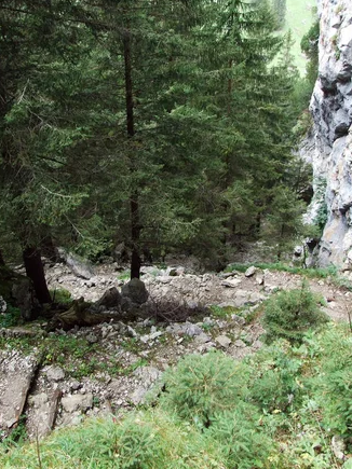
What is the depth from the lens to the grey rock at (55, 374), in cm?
643.0
